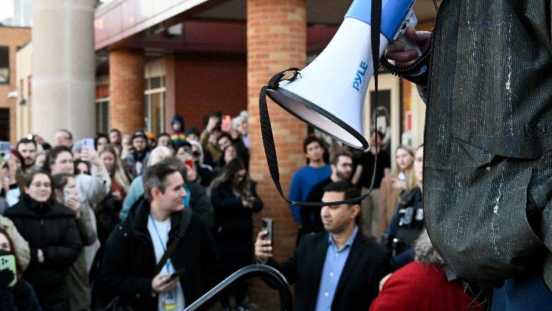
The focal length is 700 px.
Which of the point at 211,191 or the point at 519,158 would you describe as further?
the point at 211,191

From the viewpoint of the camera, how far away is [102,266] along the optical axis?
4.87m

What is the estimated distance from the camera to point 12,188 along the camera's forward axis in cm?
720

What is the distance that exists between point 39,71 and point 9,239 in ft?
28.4

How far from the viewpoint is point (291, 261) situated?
16.0 feet

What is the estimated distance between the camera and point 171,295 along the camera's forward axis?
490cm

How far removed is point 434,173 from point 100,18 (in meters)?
17.8

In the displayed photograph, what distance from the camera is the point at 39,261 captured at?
5261 mm

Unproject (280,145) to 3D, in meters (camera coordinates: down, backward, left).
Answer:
(-0.15, -10.51, -0.05)

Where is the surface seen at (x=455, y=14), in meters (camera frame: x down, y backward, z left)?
(-0.31, -1.55, -0.39)

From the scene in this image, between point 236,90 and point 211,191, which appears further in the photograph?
point 236,90

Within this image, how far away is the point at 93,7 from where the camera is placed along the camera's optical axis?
503 inches

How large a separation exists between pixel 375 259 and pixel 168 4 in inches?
396

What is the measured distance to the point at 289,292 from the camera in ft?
7.56

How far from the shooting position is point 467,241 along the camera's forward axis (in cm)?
145

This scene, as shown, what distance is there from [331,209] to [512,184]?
10.1 ft

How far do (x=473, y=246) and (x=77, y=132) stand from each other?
1204cm

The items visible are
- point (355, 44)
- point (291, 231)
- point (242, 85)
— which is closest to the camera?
point (355, 44)

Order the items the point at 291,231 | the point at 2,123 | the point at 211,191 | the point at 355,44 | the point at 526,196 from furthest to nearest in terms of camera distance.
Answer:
the point at 2,123
the point at 291,231
the point at 211,191
the point at 355,44
the point at 526,196

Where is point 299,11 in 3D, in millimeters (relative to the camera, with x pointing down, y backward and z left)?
(-2232, -10737, -356)

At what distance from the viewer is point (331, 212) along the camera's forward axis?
444cm

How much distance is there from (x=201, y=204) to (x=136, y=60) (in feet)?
41.7

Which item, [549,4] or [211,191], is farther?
[211,191]
